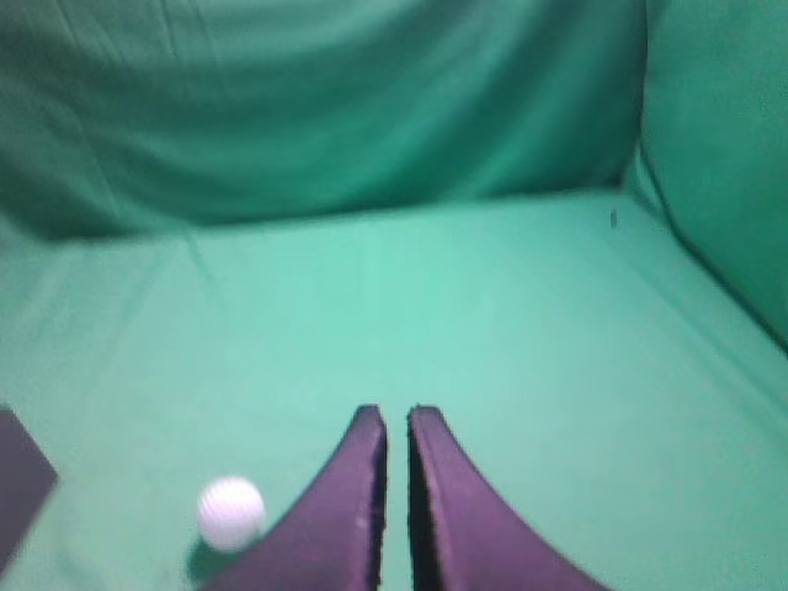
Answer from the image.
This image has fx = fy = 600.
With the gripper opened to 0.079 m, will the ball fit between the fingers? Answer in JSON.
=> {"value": true}
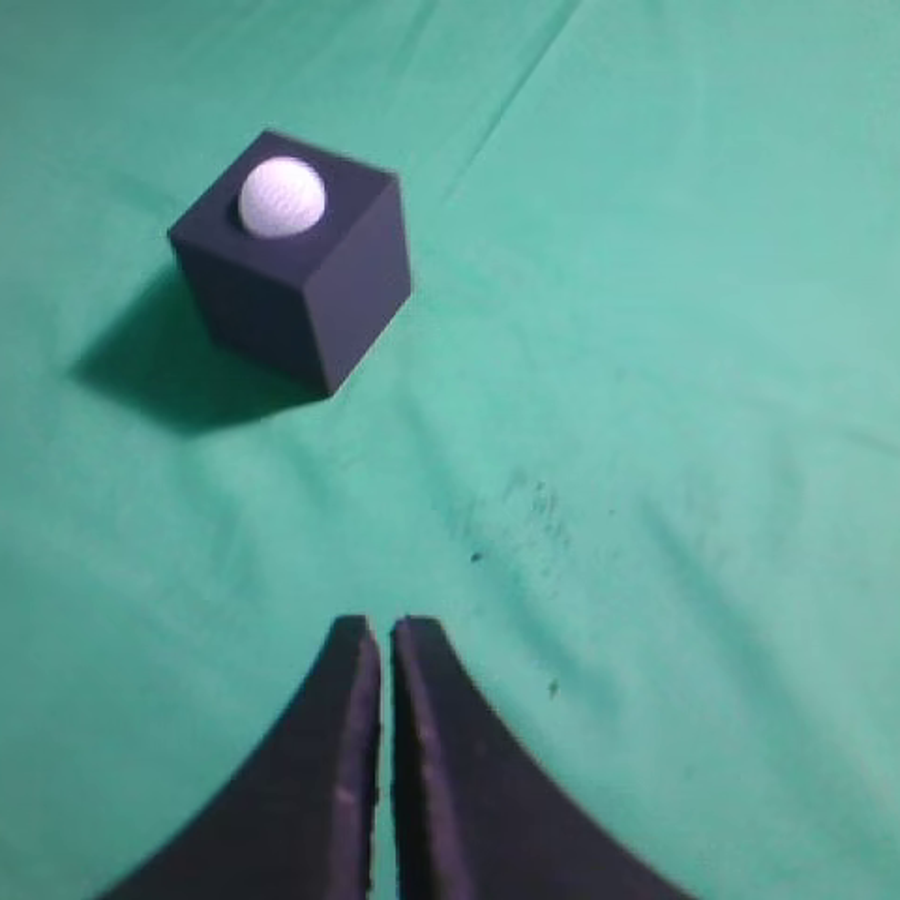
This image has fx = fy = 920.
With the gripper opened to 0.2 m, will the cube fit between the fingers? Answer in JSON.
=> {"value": true}
